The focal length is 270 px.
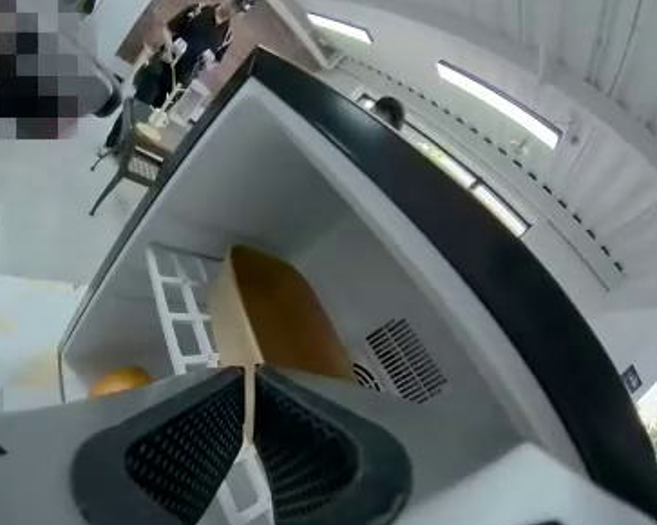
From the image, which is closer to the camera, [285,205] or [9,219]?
[285,205]

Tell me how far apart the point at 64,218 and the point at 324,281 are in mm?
1715

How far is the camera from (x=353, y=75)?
4.174 m

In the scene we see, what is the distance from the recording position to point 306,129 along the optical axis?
0.408 feet

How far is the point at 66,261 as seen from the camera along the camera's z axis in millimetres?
997

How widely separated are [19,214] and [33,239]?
201 millimetres

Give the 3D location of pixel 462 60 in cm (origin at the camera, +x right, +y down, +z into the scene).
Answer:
(142.5, -187.7, 226.5)

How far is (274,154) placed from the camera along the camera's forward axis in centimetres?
19.9

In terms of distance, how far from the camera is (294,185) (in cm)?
23.9

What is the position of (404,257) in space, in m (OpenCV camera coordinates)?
(0.028, -0.001, 0.103)

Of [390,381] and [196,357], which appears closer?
[196,357]

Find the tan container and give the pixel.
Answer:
[294,301]

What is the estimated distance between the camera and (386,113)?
135.4 centimetres

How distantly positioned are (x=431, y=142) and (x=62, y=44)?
13.786 ft

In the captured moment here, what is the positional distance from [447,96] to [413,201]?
3938 mm

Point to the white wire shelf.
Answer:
(178, 297)

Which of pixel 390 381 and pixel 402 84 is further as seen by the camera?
pixel 402 84

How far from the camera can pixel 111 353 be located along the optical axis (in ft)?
0.915

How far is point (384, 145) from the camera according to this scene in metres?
0.105
